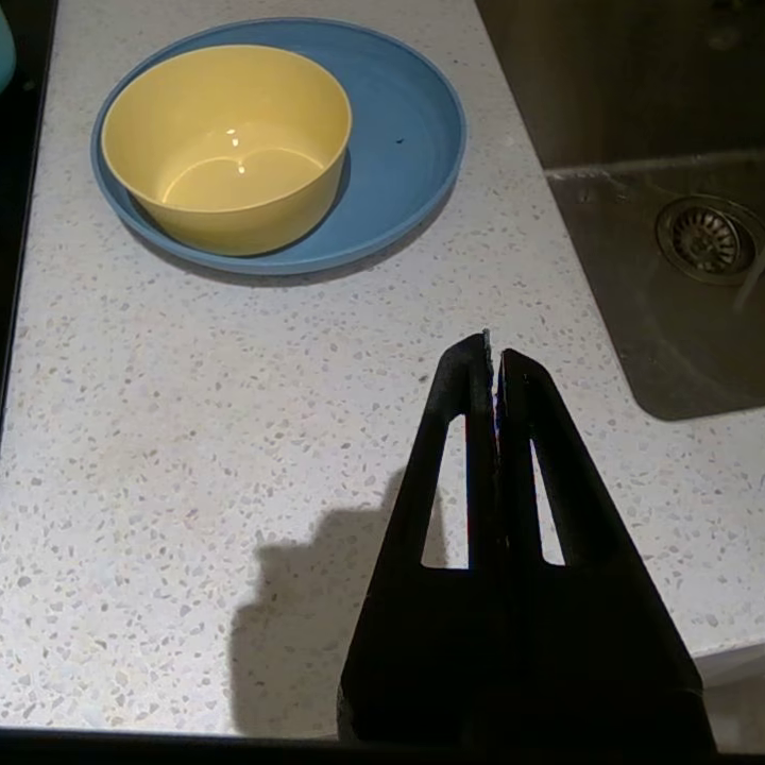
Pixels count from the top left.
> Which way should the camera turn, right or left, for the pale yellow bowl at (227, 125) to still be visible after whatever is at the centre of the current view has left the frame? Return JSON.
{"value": "left"}
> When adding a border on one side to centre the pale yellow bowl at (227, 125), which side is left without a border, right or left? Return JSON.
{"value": "right"}
